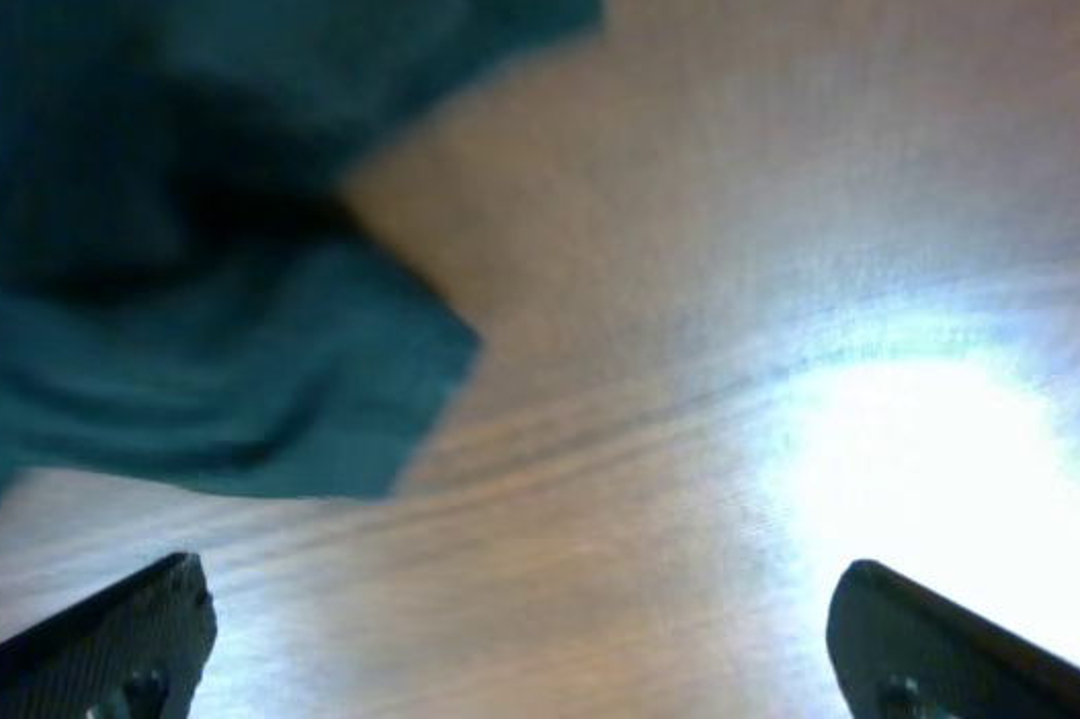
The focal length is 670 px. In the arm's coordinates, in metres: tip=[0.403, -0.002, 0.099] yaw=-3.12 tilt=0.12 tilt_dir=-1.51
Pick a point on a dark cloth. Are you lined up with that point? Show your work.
Dark cloth: pixel (150, 322)
Spot straight below the gripper: (524, 353)
Gap right in the image ≈ -0.112 m
Gap up in the image ≈ 0.009 m
Image right, in the arm's axes = (cos(yaw), sin(yaw)) = (cos(-3.12), sin(-3.12)) = (-1.000, -0.022)
Image up, in the arm's axes = (-sin(yaw), cos(yaw)) = (0.022, -1.000)
Move = gap right × image right + gap up × image up = -0.112 × (-1.000, -0.022) + 0.009 × (0.022, -1.000) = (0.112, -0.007) m
Target = tip + move = (0.403, -0.002) + (0.112, -0.007) = (0.515, -0.009) m
Length of the move = √(0.112² + (-0.007)²) = 0.112 m
Lined up (within 0.02 m)? 0.112 ≥ 0.02, so no
